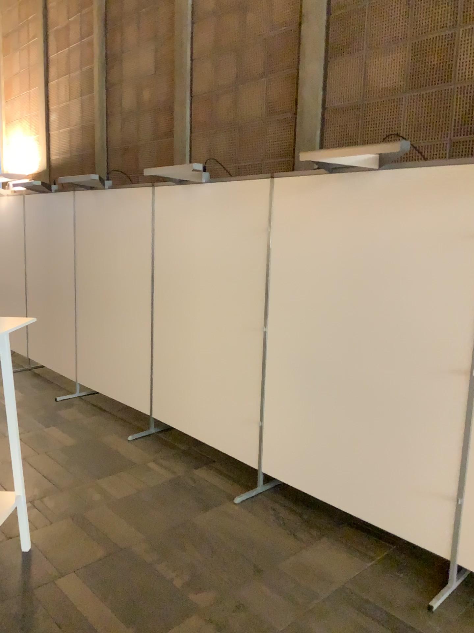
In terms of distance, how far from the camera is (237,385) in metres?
3.39

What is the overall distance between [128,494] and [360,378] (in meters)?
1.59

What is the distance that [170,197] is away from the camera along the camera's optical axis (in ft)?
12.4

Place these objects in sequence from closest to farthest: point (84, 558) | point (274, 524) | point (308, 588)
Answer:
point (308, 588) < point (84, 558) < point (274, 524)

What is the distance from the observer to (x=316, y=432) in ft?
9.65

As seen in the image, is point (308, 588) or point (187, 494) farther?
point (187, 494)

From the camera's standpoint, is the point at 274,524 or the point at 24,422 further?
the point at 24,422

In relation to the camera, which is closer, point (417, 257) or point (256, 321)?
point (417, 257)

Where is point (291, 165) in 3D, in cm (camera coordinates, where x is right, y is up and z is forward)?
(34, 88, 321)

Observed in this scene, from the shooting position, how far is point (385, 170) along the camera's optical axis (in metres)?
2.51

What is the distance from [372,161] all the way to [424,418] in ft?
3.99

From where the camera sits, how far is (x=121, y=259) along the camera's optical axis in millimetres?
4316

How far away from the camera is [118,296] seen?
438cm

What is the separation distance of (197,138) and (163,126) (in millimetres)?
472

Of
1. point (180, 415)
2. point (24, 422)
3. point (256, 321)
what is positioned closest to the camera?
point (256, 321)

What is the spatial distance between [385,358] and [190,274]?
1572 millimetres

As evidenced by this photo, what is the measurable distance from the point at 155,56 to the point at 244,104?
1155 mm

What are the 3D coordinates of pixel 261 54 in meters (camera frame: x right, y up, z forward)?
(0.16, 1.63, 3.35)

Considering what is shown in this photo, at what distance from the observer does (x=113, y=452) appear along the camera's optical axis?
3.79 m

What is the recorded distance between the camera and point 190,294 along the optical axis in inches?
144

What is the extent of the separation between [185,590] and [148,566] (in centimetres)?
26

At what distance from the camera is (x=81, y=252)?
15.9 feet

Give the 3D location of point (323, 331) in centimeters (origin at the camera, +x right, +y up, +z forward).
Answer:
(48, -12, 285)
